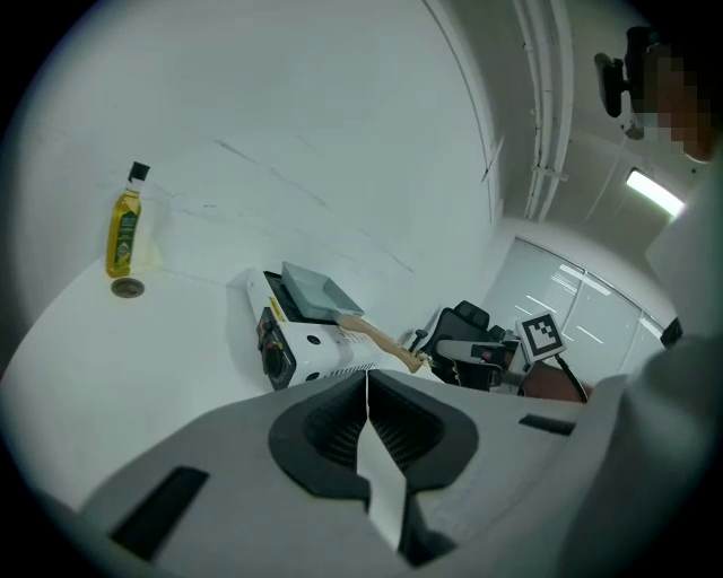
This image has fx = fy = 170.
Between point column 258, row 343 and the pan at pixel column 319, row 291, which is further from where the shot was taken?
The pan at pixel column 319, row 291.

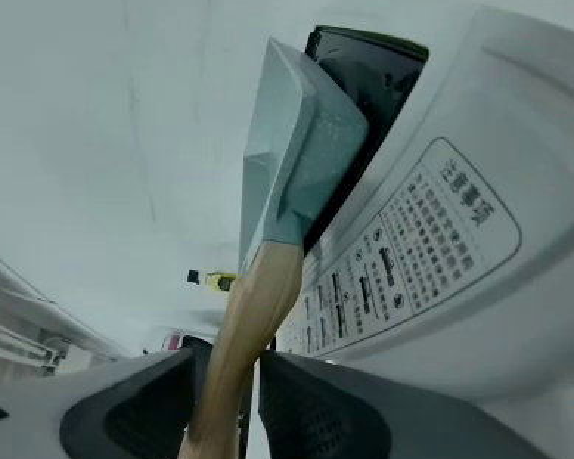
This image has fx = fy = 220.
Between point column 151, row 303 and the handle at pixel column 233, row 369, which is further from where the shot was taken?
Point column 151, row 303.

